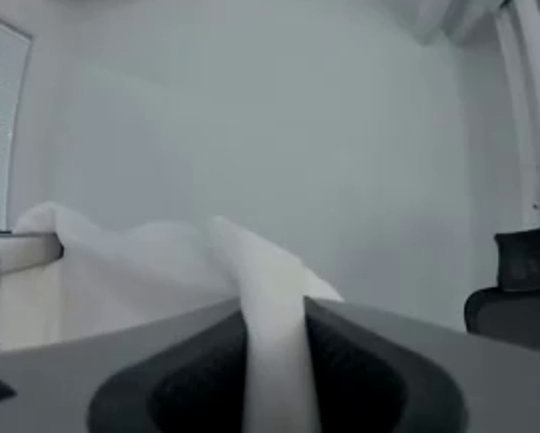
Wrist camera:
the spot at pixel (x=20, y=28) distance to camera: 66 inches
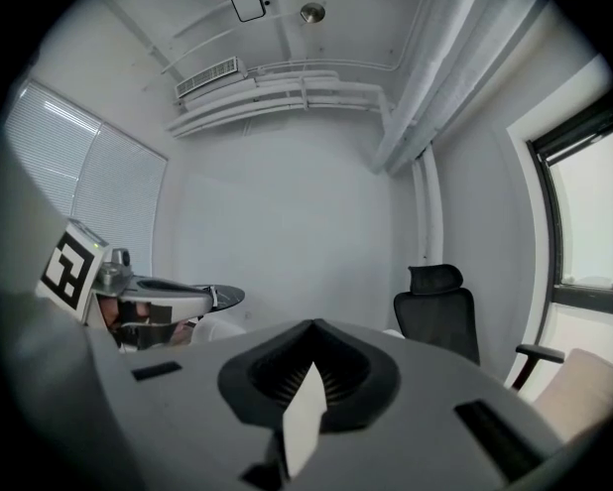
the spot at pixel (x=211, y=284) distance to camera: 66 inches
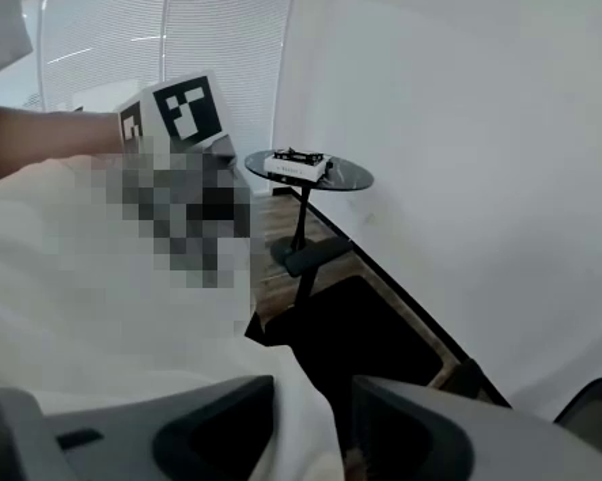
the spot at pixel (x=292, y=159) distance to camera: 39 inches
